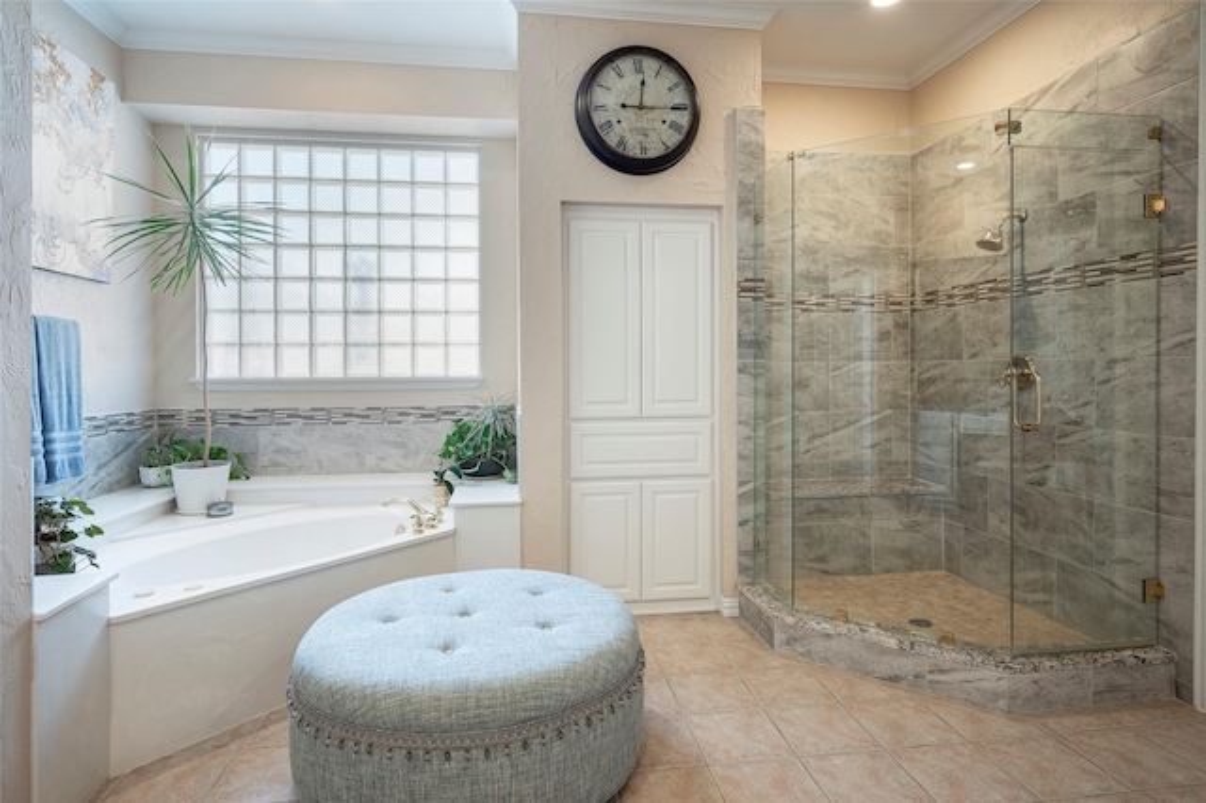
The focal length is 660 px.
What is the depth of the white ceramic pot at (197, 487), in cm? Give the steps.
Opposite edges: (172, 481), (229, 481)
True span: about 26.9 cm
Span in pixels = 229 - 172 = 57 px
Depth = focal length * true span / span in pixels = 660 * 26.9 / 57 = 311.5 cm
